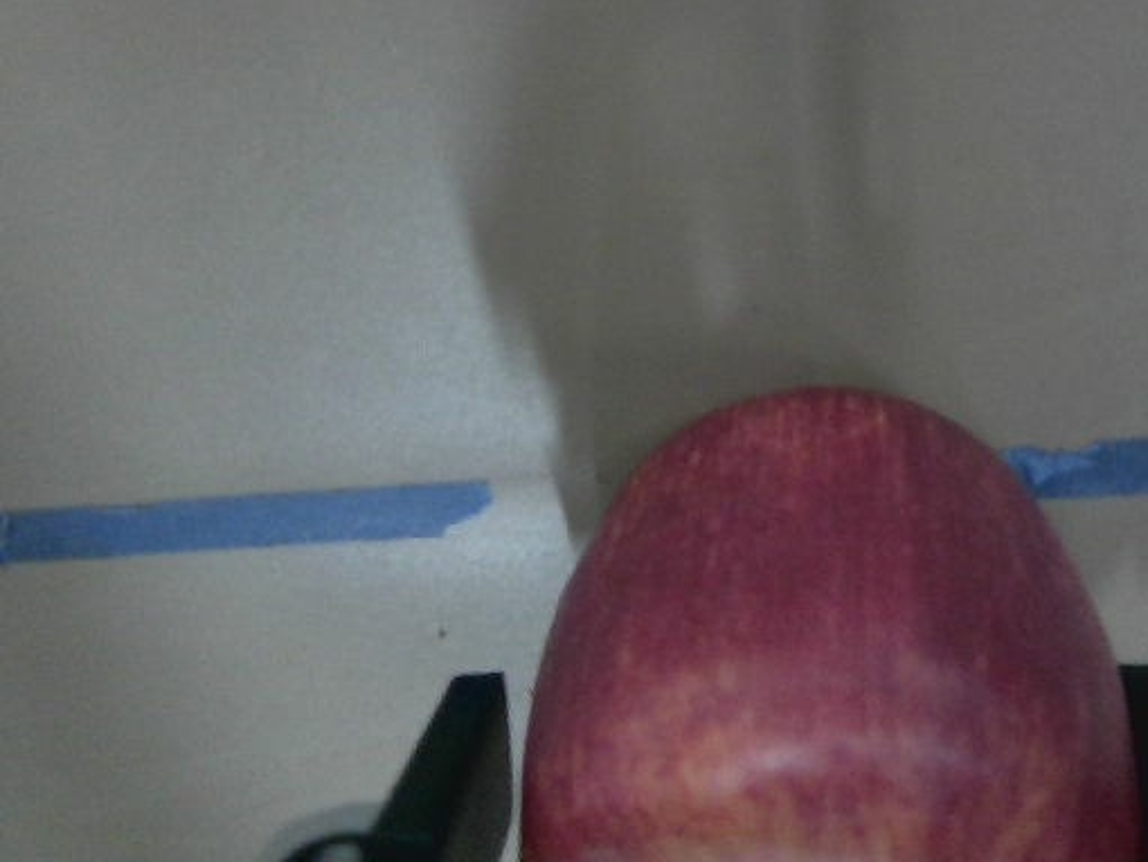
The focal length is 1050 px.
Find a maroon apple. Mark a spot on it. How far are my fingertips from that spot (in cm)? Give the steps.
Where the fingertips would meet: pixel (802, 701), depth ≈ 16.0 cm
Maroon apple: pixel (827, 649), depth ≈ 10.9 cm
Ahead = object depth - fingertip depth = 10.9 - 16.0 = -5.1 cm
Right of the fingertips ≈ -0.1 cm
Down from the fingertips ≈ -2.4 cm
Total distance = sqrt(ahead^2 + right^2 + down^2) = sqrt((-5.1)^2 + (-0.1)^2 + (-2.4)^2) = 5.6 cm
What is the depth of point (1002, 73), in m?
0.126
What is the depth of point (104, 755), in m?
0.187
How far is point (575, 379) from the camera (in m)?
0.148
